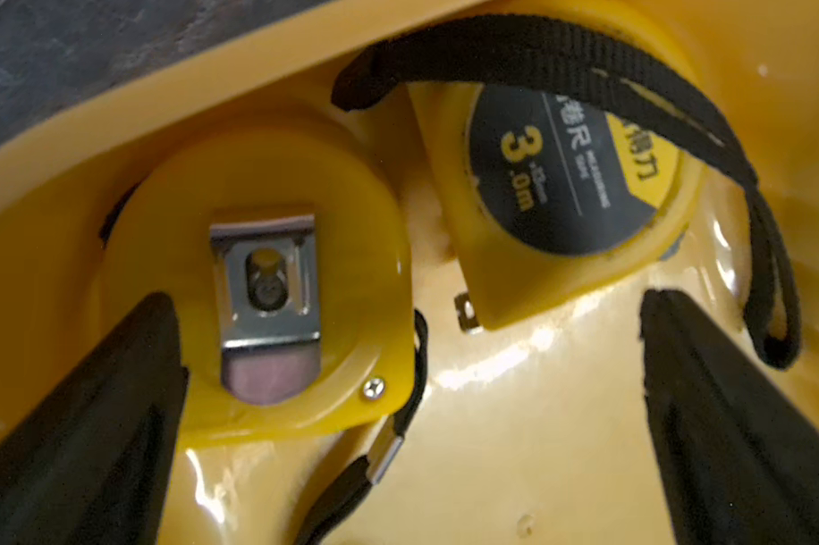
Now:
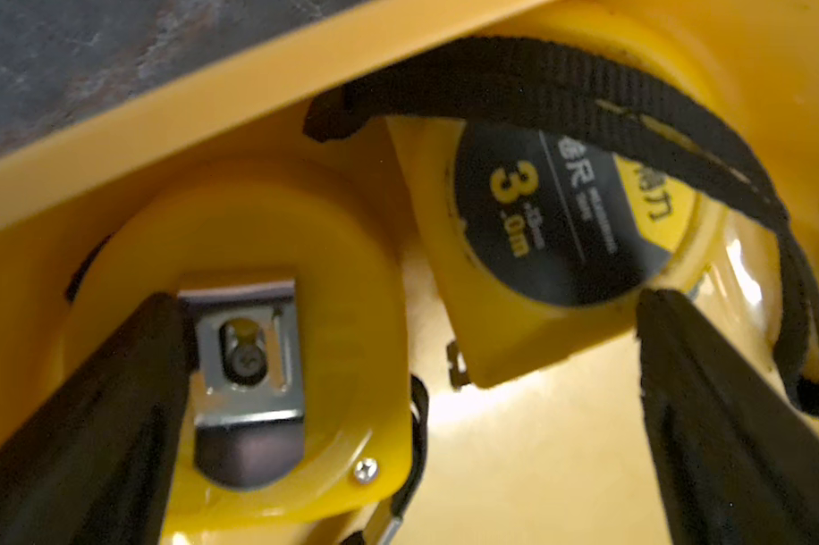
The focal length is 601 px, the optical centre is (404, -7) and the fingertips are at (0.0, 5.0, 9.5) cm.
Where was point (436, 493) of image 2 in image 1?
[436, 433]
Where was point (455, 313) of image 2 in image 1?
[466, 259]
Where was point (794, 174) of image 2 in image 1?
[762, 144]
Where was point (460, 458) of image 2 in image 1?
[460, 402]
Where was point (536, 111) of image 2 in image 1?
[544, 76]
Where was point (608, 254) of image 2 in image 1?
[602, 209]
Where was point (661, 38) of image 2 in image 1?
[650, 21]
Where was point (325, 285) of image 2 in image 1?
[340, 223]
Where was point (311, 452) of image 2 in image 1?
[326, 370]
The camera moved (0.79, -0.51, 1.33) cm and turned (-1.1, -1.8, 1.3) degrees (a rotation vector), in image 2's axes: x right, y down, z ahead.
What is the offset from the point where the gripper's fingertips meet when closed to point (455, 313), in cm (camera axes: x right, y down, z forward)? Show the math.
Same point in image 1: (466, 259)
Lens distortion: small
With the camera's turn undone = (466, 259) rotated by (1.1, 1.8, -1.3) degrees = (490, 245)
Shift in y = 245 − 313 = -68 px
Pixels from centre = 245 − (-7) = 252 px
Depth = (focal length × move down − pixels from centre × move ahead) ÷ shift = (601 × (-0.51) − 252 × 1.33) ÷ (-68) = (-306.51 − 335.16) ÷ (-68) = -641.67 ÷ (-68) = 9.4 cm
Right of the camera ≈ 0.8 cm
Down from the camera ≈ 4.7 cm
Offset = (right, down, depth) − fingertips = (0.8, 4.7, 9.4) − (0.0, 5.0, 9.5) = (0.8, -0.3, -0.1) cm
Between the fingers? yes
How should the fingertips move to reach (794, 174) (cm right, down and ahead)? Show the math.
Same point in image 1: (762, 144)
Lens distortion: small
With the camera's turn undone = (762, 144) rotated by (1.1, 1.8, -1.3) degrees = (790, 126)
Shift in y = 126 − 174 = -48 px
Pixels from centre = 126 − (-7) = 133 px
Depth = (focal length × move down − pixels from centre × move ahead) ÷ shift = (601 × (-0.51) − 133 × 1.33) ÷ (-48) = (-306.51 − 176.89) ÷ (-48) = -483.4 ÷ (-48) = 10.1 cm
Right of the camera = (x − centre x) × depth ÷ focal length = (794 − 404) × 10.1 ÷ 601 = 6.6 cm
Down from the camera = (y − centre y) × depth ÷ focal length = (174 − (-7)) × 10.1 ÷ 601 = 3.0 cm
Offset = (right, down, depth) − fingertips = (6.6, 3.0, 10.1) − (0.0, 5.0, 9.5) = (6.6, -2.0, 0.6) cm
Between the fingers? no
